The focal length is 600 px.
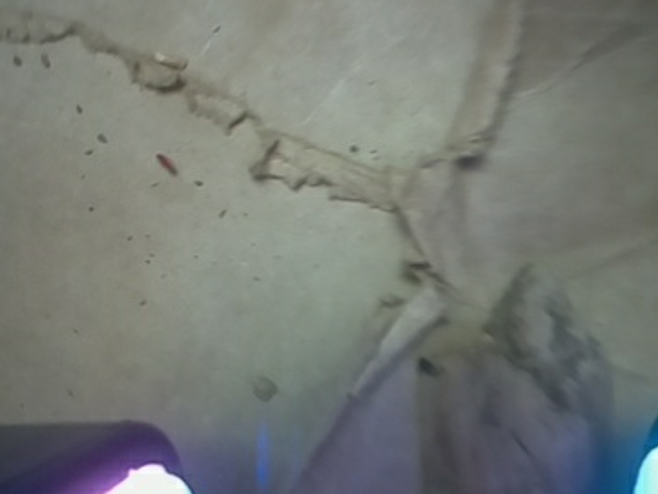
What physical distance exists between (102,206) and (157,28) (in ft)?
0.095

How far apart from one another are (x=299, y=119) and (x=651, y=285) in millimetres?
59

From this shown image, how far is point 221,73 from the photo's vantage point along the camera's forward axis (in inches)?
3.70

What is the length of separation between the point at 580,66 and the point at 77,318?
0.085 m

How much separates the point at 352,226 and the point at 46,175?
0.048 metres

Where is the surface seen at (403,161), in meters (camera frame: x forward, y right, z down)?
(0.091, 0.011, -0.013)

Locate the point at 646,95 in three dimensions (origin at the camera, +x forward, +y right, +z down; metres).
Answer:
(0.086, 0.048, -0.023)

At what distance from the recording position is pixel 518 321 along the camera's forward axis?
0.088 metres

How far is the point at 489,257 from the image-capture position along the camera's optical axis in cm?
8.9

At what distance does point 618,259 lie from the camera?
0.285ft

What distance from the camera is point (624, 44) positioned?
0.086 m

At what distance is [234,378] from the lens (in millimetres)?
93

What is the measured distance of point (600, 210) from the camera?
0.087 metres

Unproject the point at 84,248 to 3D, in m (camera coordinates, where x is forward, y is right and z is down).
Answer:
(0.094, -0.037, 0.000)

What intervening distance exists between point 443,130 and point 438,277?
0.022 m

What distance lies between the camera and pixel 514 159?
8.9 centimetres

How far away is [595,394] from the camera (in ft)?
0.281
